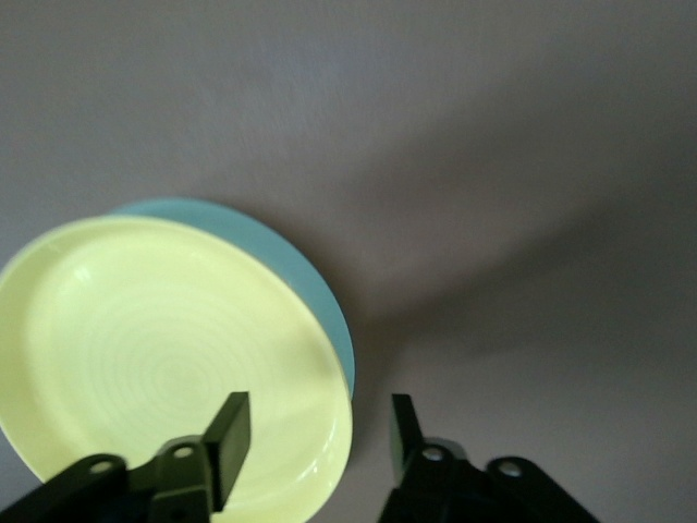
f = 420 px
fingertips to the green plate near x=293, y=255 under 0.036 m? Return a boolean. false
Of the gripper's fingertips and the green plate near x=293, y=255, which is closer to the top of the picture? The green plate near x=293, y=255 is nearer the top of the picture than the gripper's fingertips.
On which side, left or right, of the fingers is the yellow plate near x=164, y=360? It's left for the yellow plate near x=164, y=360.
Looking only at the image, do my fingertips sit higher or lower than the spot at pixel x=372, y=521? In the image, the fingertips appear higher than the spot at pixel x=372, y=521.
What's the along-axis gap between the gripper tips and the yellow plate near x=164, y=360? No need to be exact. Around 3 in forward.
